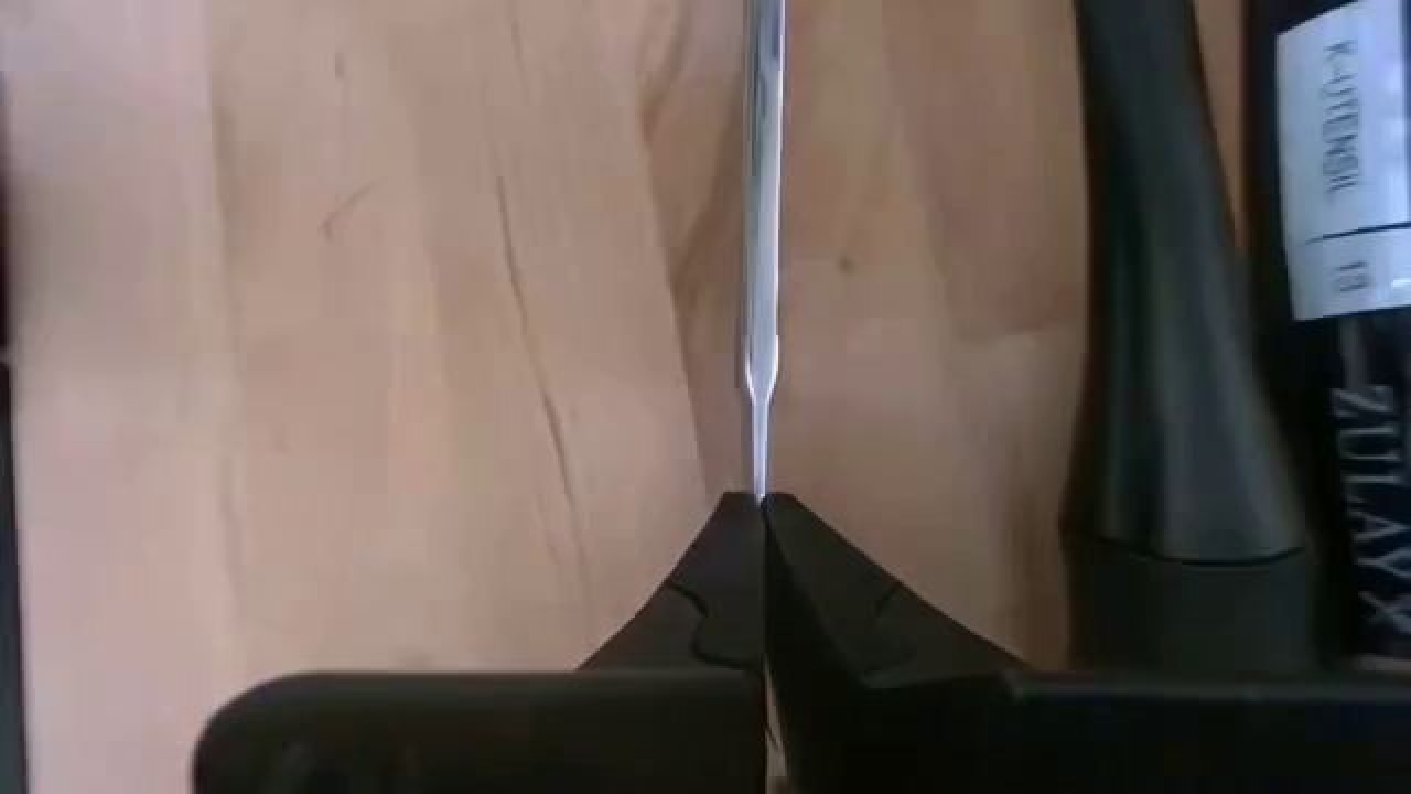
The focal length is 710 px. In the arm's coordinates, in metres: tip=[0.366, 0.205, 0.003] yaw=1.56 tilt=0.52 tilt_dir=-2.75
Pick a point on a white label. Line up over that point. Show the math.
White label: at (1345, 175)
Spot straight below the gripper: (775, 516)
Gap right in the image ≈ 0.075 m
Gap up in the image ≈ 0.044 m
Image right, in the arm's axes = (cos(yaw), sin(yaw)) = (cos(1.56), sin(1.56)) = (0.011, 1.000)
Image up, in the arm's axes = (-sin(yaw), cos(yaw)) = (-1.000, 0.011)
Move = gap right · image right + gap up · image up = 0.075 · (0.011, 1.000) + 0.044 · (-1.000, 0.011) = (-0.043, 0.075) m
Target = tip + move = (0.366, 0.205) + (-0.043, 0.075) = (0.323, 0.280) m
Distance to move = √((-0.043)² + 0.075²) = 0.086 m
Lined up already (within 0.02 m)? 0.086 ≥ 0.02, so no
